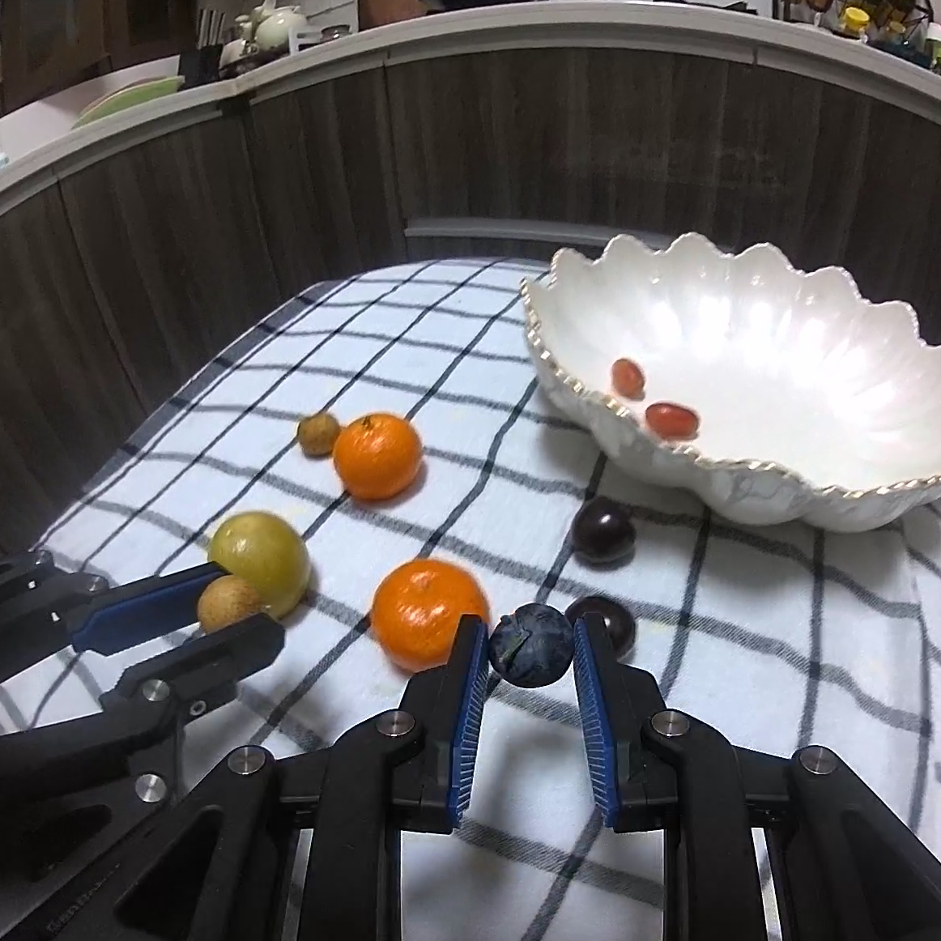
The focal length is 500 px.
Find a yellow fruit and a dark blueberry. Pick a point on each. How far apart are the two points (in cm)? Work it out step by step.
Yellow fruit: pixel (255, 544), depth ≈ 17.9 cm
Dark blueberry: pixel (530, 646), depth ≈ 11.5 cm
Gap in the image plane ≈ 11.1 cm
Depth gap = 17.9 − 11.5 = 6.4 cm
Straight-line distance = √(gap in the image plane² + depth gap²) = √(11.1² + 6.4²) = 12.8 cm
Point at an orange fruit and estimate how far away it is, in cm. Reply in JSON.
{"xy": [422, 599], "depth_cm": 16.8}
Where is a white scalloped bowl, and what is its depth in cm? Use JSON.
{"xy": [831, 420], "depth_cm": 27.7}
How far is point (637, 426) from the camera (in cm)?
17.8
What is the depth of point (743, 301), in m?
0.344
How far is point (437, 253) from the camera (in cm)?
84.5
